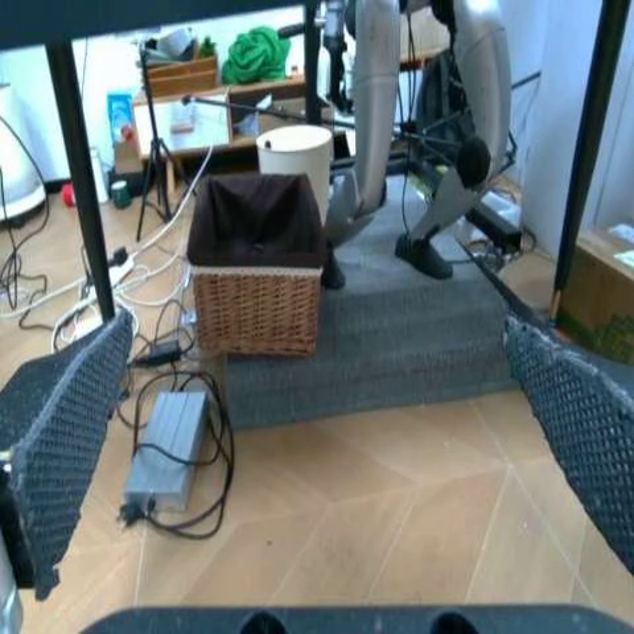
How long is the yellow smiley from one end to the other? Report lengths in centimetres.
I can't spot any yellow smiley.

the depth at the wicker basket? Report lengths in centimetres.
98.6 cm

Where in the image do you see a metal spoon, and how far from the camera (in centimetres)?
I don't see a metal spoon.

